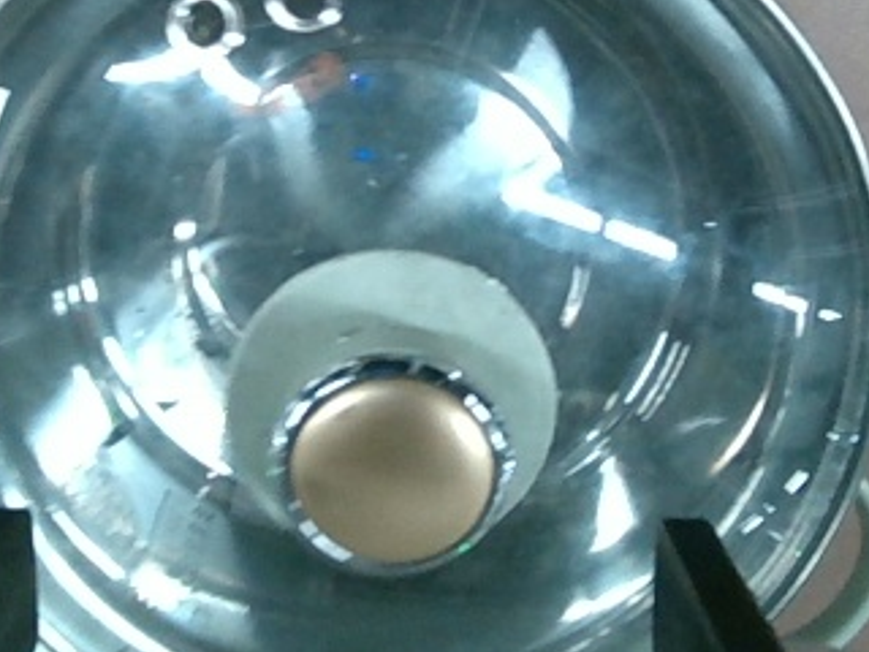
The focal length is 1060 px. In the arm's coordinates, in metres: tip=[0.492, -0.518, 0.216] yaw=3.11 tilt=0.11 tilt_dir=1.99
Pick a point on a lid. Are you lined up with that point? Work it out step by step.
Lid: at (444, 354)
Where the gripper would land: (348, 489)
Error right in the picture ≈ 0.018 m
Error up in the picture ≈ 0.020 m
Picture right, in the arm's axes = (cos(yaw), sin(yaw)) = (cos(3.11), sin(3.11)) = (-1.000, 0.032)
Picture up, in the arm's axes = (-sin(yaw), cos(yaw)) = (-0.032, -1.000)
Move = error right × picture right + error up × picture up = 0.018 × (-1.000, 0.032) + 0.020 × (-0.032, -1.000) = (-0.019, -0.019) m
Target = tip + move = (0.492, -0.518) + (-0.019, -0.019) = (0.473, -0.537) m
Distance to move = √((-0.019)² + (-0.019)²) = 0.027 m
Lined up (within 0.02 m)? 0.027 ≥ 0.02, so no
